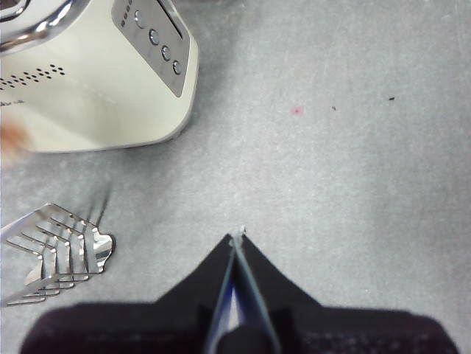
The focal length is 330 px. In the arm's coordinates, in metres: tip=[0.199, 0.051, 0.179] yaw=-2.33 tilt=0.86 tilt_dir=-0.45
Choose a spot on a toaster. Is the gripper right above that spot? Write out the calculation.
Toaster: pixel (100, 73)
Going straight down, the gripper lands at: (306, 289)
Gap right in the image ≈ -0.131 m
Gap up in the image ≈ 0.151 m
Image right, in the arm's axes = (cos(yaw), sin(yaw)) = (cos(-2.33), sin(-2.33)) = (-0.688, -0.725)
Image up, in the arm's axes = (-sin(yaw), cos(yaw)) = (0.725, -0.688)
Move = gap right × image right + gap up × image up = -0.131 × (-0.688, -0.725) + 0.151 × (0.725, -0.688) = (0.200, -0.009) m
Target = tip + move = (0.199, 0.051) + (0.200, -0.009) = (0.399, 0.042) m
Distance to move = √(0.200² + (-0.009)²) = 0.200 m
Lined up (within 0.02 m)? 0.200 ≥ 0.02, so no
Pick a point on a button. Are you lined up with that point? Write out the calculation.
Button: pixel (165, 51)
Going straight down, the gripper lands at: (306, 289)
Gap right in the image ≈ -0.103 m
Gap up in the image ≈ 0.206 m
Image right, in the arm's axes = (cos(yaw), sin(yaw)) = (cos(-2.33), sin(-2.33)) = (-0.688, -0.725)
Image up, in the arm's axes = (-sin(yaw), cos(yaw)) = (0.725, -0.688)
Move = gap right × image right + gap up × image up = -0.103 × (-0.688, -0.725) + 0.206 × (0.725, -0.688) = (0.220, -0.067) m
Target = tip + move = (0.199, 0.051) + (0.220, -0.067) = (0.419, -0.016) m
Distance to move = √(0.220² + (-0.067)²) = 0.230 m
Lined up (within 0.02 m)? 0.230 ≥ 0.02, so no
